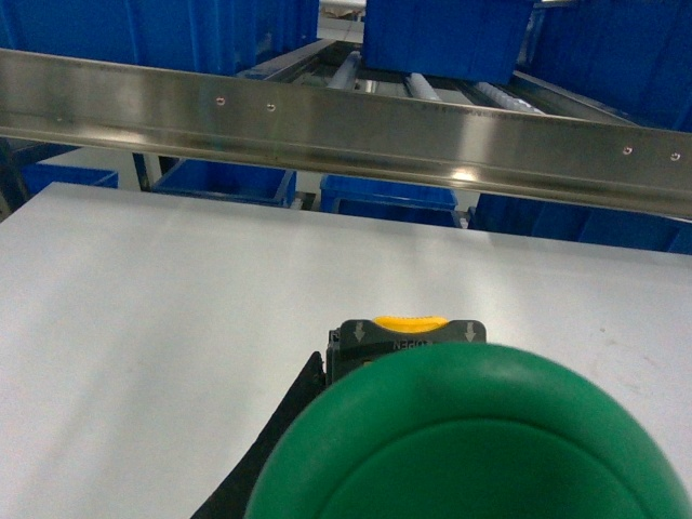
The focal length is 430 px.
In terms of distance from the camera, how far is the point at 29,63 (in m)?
0.46

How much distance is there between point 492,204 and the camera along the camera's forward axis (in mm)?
1021

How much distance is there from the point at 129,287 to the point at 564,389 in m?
0.48

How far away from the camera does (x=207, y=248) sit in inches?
20.65

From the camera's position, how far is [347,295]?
0.49m

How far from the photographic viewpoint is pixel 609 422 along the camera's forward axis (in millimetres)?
63

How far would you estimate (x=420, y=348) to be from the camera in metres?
0.07

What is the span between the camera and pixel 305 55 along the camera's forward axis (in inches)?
31.09

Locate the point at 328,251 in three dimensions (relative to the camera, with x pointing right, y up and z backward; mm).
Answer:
(-32, 21, -545)

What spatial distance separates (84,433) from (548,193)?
1.759ft

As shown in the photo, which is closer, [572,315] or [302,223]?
[572,315]

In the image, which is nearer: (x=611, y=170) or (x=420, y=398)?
(x=420, y=398)

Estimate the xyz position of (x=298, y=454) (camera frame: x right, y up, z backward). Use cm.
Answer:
(-0.8, -2.7, -6.3)

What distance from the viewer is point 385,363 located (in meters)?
0.07

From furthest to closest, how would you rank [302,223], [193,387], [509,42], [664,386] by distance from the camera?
[509,42] → [302,223] → [664,386] → [193,387]

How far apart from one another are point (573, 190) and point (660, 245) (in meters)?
0.51

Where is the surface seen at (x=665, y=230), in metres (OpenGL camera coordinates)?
(0.626, 0.075, -0.871)

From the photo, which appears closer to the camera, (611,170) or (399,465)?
(399,465)

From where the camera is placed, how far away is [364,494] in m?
0.06

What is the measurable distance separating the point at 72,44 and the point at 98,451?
42.6cm

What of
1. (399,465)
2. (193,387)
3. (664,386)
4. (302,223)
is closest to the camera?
(399,465)

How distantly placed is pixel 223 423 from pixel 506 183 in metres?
0.41

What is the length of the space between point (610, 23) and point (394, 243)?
0.54 m
